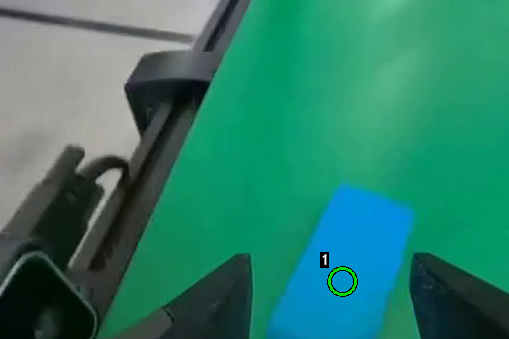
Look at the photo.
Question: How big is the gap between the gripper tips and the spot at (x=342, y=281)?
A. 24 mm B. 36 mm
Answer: A

